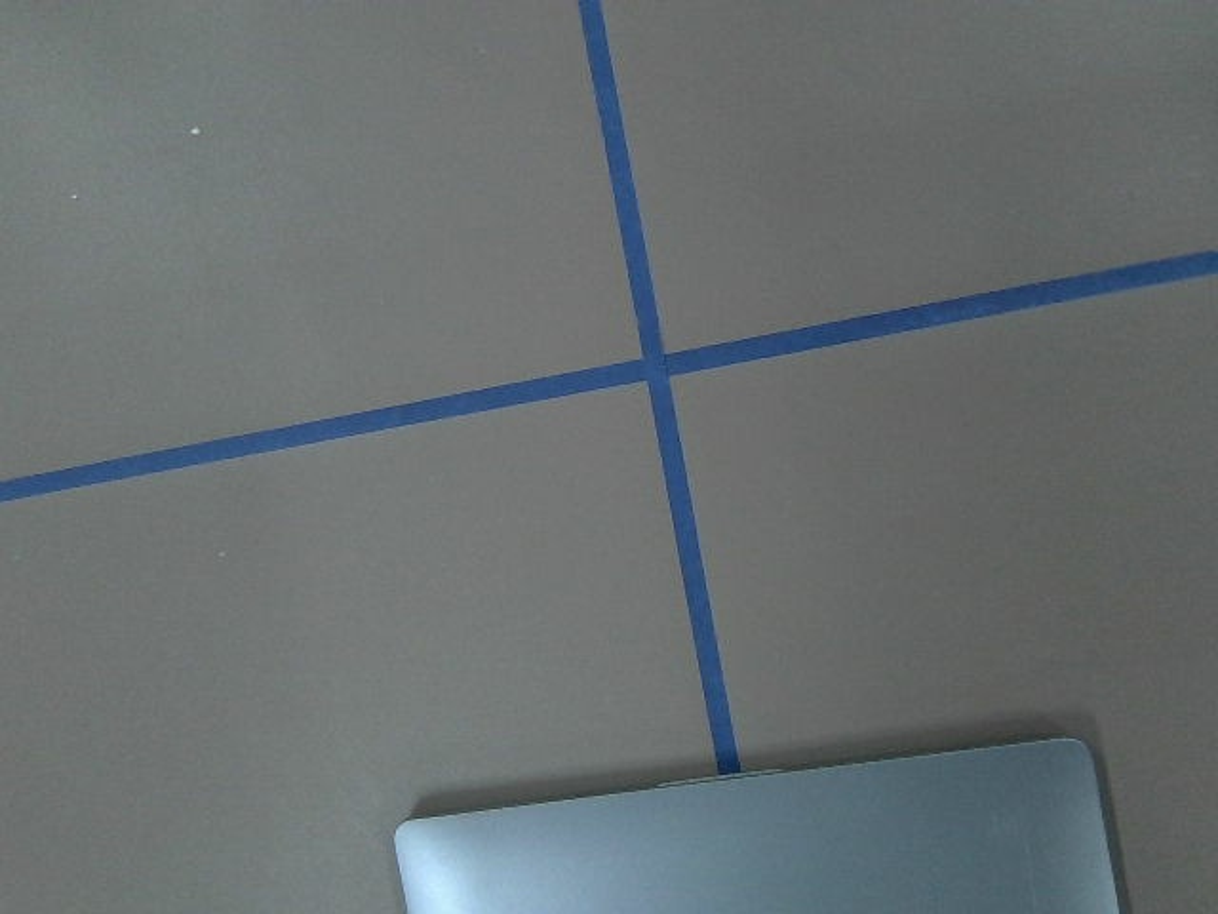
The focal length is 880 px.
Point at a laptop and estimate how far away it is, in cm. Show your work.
Position in the image: (992, 829)
Opposite edges: (400, 826), (1104, 826)
Size in the image = 1104 - 400 = 704 px
True size: about 31.6 cm
Distance from the camera = focal length * true size / size in the image = 880 * 31.6 / 704 = 39.5 cm
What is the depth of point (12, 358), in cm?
45.0
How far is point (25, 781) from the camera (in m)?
0.460
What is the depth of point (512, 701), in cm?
41.8
